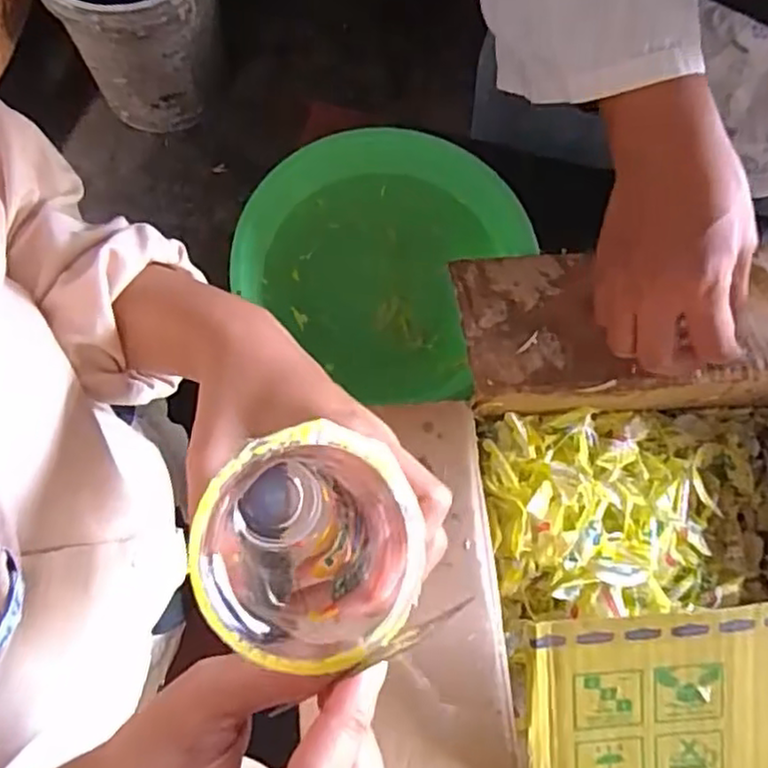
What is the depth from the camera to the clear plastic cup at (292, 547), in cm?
26.6
